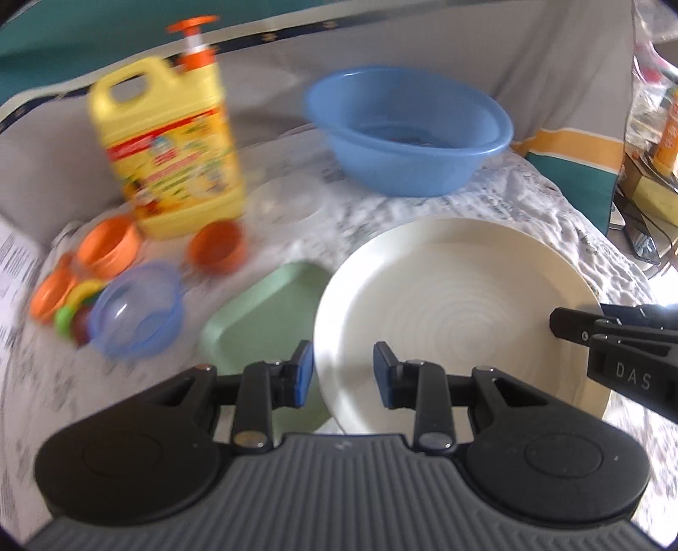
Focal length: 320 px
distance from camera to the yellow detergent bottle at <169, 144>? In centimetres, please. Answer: 28.2 centimetres.
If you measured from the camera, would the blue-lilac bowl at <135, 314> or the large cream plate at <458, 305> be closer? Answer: The large cream plate.
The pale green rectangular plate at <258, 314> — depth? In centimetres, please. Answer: 28.5 centimetres.
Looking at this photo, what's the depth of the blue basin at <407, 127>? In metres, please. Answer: 0.485 metres.
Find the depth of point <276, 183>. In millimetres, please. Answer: 356 millimetres.
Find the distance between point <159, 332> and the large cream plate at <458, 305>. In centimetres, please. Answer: 22.4 centimetres.
